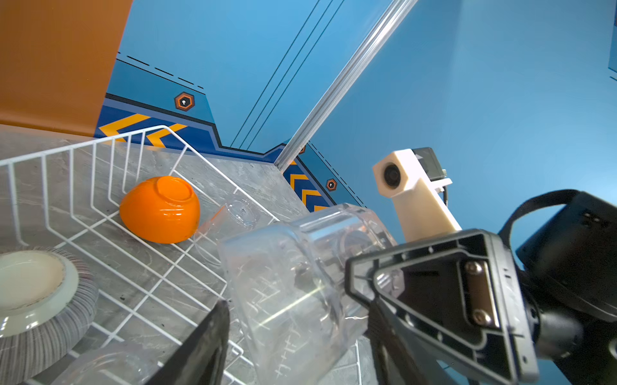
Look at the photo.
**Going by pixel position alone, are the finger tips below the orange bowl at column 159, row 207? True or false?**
True.

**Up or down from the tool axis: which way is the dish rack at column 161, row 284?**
In gripper coordinates, the vertical direction toward the dish rack at column 161, row 284 is down.

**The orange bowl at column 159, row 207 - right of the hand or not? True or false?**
False.

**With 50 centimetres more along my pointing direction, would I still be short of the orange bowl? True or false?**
False.

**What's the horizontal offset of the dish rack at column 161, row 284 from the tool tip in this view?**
The lateral offset of the dish rack from the gripper fingertips is 20.0 centimetres to the left.

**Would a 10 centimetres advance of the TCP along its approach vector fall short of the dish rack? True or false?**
True.

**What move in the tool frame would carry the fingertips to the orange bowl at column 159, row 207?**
Measured from the fingertips in the gripper's frame, the orange bowl at column 159, row 207 lies 20.1 centimetres to the left, 7.6 centimetres down and 20.9 centimetres forward.

